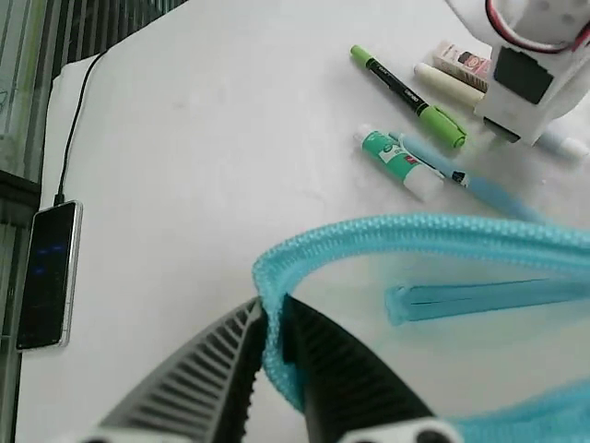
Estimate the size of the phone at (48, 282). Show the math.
Real span ≈ 12.1 cm
Endpoints: (42, 347), (57, 205)
Span in the image = √((57 - 42)² + (347 - 205)²) = 143 px
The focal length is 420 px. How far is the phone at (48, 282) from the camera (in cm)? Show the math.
Distance = focal length × real span / span in the image = 420 × 12.1 / 143 = 35.5 cm
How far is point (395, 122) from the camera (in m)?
0.274
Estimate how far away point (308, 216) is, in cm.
29.1
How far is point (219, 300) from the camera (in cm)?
31.1
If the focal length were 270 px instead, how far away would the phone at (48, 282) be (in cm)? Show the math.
Distance = focal length × real span / span in the image = 270 × 12.1 / 143 = 22.8 cm
